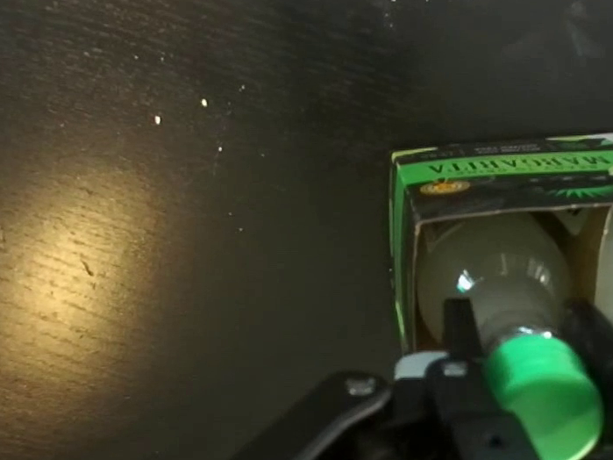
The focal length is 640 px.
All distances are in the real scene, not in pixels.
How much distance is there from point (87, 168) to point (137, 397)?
0.377ft

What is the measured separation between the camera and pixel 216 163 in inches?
11.39

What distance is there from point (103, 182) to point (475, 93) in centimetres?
16.4

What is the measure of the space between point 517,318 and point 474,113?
0.135 meters

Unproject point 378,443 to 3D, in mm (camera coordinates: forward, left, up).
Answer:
(115, -13, -39)

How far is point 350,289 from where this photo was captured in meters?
0.305

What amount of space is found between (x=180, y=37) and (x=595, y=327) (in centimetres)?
20.2

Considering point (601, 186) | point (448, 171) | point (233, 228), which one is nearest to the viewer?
point (601, 186)

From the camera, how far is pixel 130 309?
1.031 ft

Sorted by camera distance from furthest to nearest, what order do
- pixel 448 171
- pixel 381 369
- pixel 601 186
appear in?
pixel 381 369, pixel 448 171, pixel 601 186

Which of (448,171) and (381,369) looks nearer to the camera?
(448,171)

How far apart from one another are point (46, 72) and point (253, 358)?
152mm

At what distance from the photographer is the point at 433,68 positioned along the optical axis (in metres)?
0.270

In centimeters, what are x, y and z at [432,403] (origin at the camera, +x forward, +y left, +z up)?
(11.3, -2.3, -3.1)

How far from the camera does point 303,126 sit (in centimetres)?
28.2

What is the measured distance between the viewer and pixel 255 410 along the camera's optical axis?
0.330 m

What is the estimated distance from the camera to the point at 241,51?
10.76 inches

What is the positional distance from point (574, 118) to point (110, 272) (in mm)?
220

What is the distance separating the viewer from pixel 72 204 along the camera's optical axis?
0.980 feet

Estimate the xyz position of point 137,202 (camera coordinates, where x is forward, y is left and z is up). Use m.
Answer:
(0.297, 0.072, 0.012)

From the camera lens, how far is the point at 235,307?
31.1cm

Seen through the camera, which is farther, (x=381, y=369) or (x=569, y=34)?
(x=381, y=369)

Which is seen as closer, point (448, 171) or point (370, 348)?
point (448, 171)
